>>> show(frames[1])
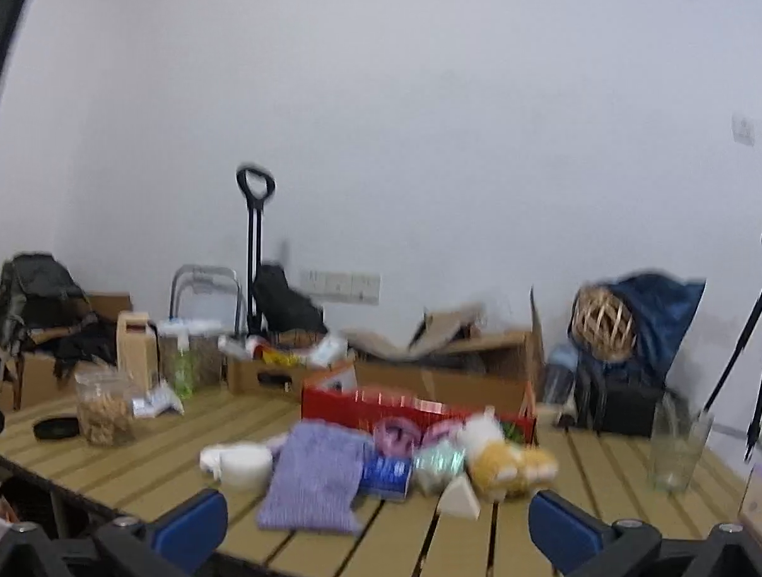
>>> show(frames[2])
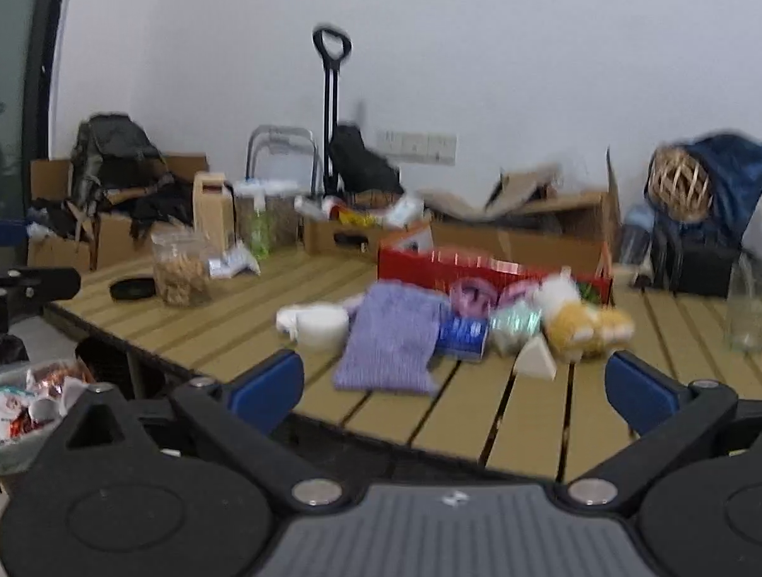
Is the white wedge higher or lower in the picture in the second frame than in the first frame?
higher
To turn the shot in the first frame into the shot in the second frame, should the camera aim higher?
no
